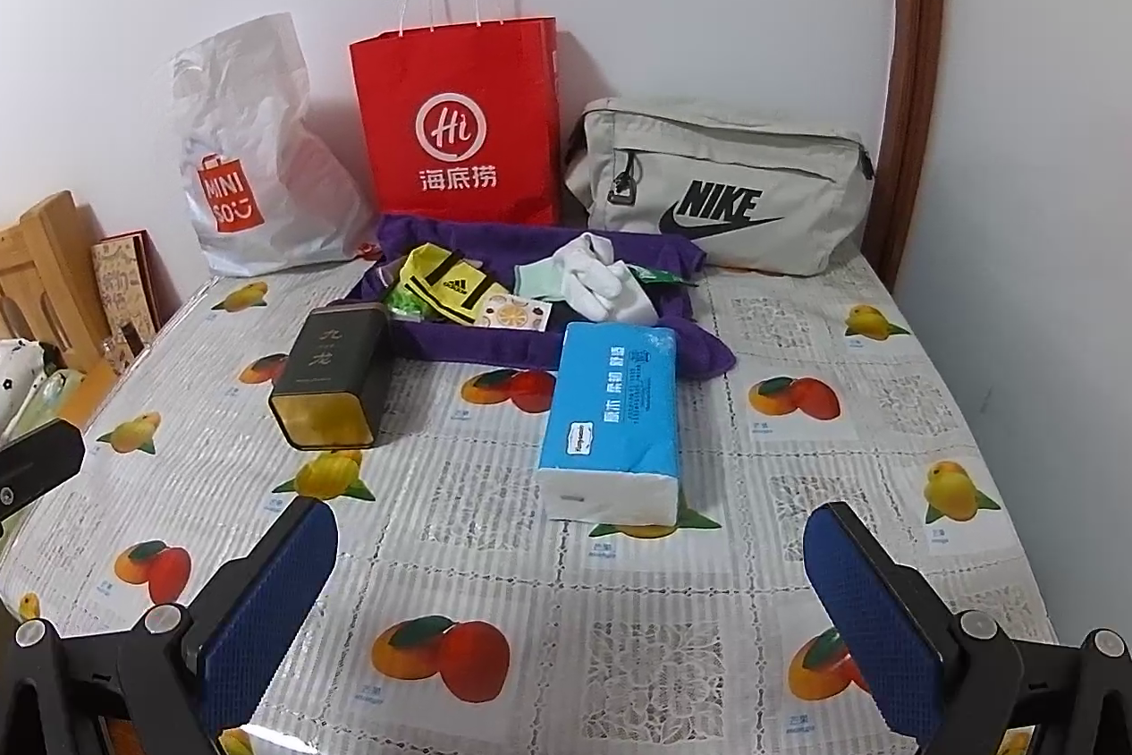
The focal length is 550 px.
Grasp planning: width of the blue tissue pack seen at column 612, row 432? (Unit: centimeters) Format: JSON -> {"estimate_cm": 8.4}
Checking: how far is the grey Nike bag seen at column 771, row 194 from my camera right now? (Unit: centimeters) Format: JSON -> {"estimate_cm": 57.6}
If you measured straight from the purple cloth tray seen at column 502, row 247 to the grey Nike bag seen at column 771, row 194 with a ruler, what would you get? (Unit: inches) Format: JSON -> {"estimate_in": 12.5}
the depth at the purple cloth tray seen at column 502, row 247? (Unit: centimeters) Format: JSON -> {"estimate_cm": 64.3}
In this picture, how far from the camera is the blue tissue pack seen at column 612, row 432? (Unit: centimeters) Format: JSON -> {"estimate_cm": 34.8}
